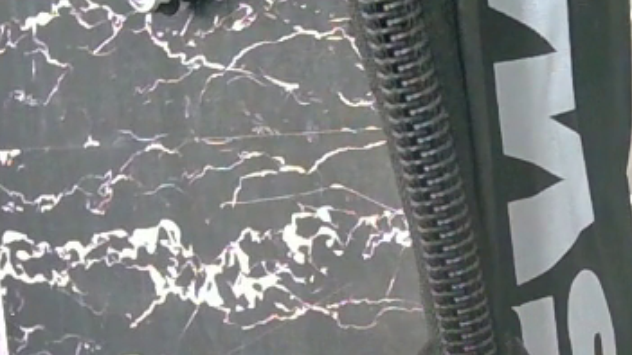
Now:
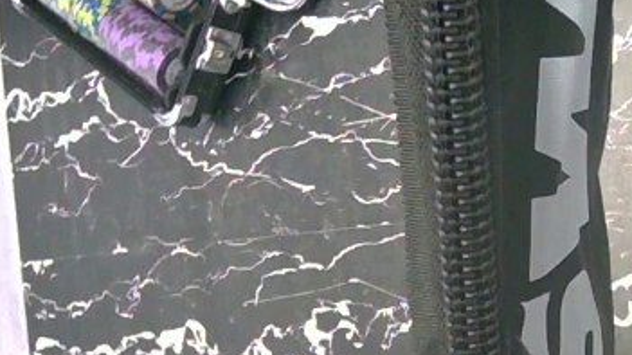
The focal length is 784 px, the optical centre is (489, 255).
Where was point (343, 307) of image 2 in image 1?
[323, 213]
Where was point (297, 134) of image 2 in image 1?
[282, 28]
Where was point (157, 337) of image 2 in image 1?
[130, 236]
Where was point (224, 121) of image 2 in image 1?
[204, 10]
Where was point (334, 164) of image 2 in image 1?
[319, 63]
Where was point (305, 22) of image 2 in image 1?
out of view
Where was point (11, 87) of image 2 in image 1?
out of view
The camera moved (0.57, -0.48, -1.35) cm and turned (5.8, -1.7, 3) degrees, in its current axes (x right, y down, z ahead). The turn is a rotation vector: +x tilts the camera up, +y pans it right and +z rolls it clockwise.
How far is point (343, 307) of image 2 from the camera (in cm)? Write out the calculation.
Same point in image 1: (323, 213)
Lens distortion: small
Without the rotation = (323, 213) rotated by (-5.8, 1.7, -3) degrees = (347, 301)
Parallax in y = 301 - 307 = -6 px, too small to triangulate
Estimated depth ≈ 48.3 cm
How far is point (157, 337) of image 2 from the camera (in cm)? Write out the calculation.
Same point in image 1: (130, 236)
Lens distortion: small
Without the rotation = (130, 236) rotated by (-5.8, 1.7, -3) degrees = (158, 333)
Parallax in y = 333 - 337 = -4 px, too small to triangulate
Estimated depth ≈ 56.9 cm
